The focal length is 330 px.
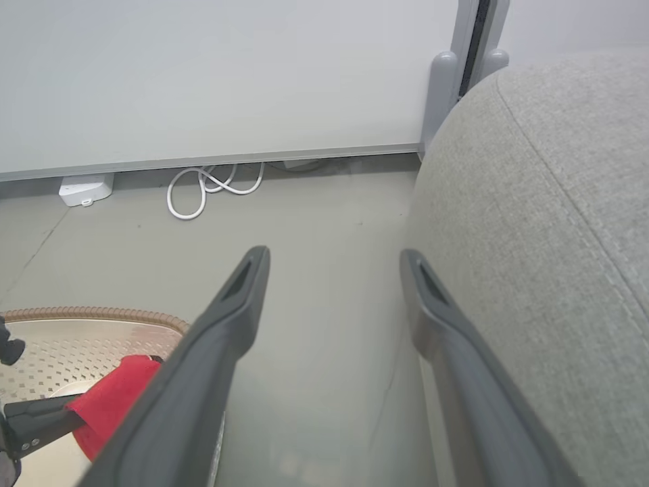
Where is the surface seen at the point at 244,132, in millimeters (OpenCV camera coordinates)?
(-146, -203, 604)

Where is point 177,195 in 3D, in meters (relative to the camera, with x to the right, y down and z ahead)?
(-0.306, -0.102, 0.698)

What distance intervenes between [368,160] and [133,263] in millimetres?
507

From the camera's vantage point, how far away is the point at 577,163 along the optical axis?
15.7cm

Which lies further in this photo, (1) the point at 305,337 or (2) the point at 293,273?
(2) the point at 293,273

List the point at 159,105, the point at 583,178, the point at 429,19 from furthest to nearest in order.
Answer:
1. the point at 159,105
2. the point at 429,19
3. the point at 583,178

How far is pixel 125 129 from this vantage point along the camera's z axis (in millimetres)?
596

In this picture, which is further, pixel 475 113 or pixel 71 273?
pixel 71 273

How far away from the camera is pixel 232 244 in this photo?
60.2 cm

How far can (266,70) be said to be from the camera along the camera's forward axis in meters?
0.519

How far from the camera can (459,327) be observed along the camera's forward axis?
0.072 meters

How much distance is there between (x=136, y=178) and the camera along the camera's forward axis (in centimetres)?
74.7

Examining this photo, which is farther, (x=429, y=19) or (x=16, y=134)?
(x=16, y=134)

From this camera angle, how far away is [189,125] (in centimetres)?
59.2

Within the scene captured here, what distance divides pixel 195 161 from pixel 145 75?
0.169 m

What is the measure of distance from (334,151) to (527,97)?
453mm

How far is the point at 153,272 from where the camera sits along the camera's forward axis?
0.573 metres

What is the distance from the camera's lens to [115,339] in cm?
36.8

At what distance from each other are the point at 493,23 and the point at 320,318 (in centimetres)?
51.3

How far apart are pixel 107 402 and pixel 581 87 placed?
16.31 inches

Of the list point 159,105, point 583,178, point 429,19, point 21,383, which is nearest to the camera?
point 583,178

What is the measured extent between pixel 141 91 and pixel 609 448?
674mm

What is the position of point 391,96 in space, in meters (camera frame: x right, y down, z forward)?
(0.115, -0.253, 0.557)
